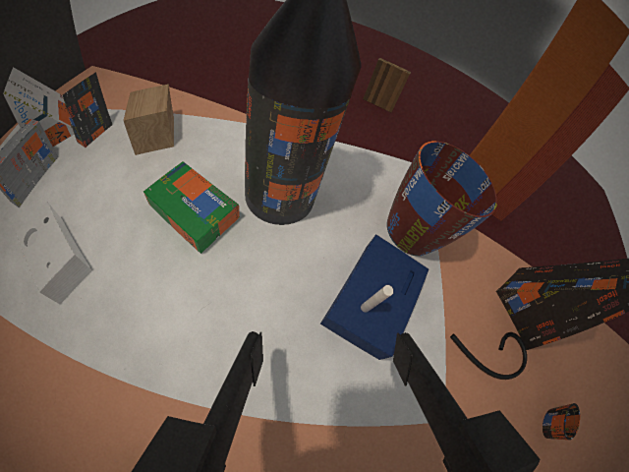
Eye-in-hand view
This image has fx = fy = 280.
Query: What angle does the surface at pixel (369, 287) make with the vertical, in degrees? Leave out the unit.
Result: 90
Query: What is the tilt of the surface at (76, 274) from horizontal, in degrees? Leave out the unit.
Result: 90
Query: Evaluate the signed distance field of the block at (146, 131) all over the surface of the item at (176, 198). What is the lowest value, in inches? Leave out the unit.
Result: 2.0
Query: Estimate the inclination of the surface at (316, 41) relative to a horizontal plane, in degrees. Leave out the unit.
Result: 63
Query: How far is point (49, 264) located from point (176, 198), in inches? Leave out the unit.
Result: 5.2
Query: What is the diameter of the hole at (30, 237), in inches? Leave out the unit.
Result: 0.8
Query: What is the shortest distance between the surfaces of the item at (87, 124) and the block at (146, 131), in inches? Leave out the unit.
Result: 1.7
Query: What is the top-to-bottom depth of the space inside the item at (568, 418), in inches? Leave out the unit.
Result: 1.2
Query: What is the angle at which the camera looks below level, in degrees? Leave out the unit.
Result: 58
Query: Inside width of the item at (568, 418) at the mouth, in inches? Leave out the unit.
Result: 1.6
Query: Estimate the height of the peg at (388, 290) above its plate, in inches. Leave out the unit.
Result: 1.6
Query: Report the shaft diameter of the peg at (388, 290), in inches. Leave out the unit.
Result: 0.3
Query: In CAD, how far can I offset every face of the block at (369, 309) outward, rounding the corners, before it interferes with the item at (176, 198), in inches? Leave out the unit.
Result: 4.4
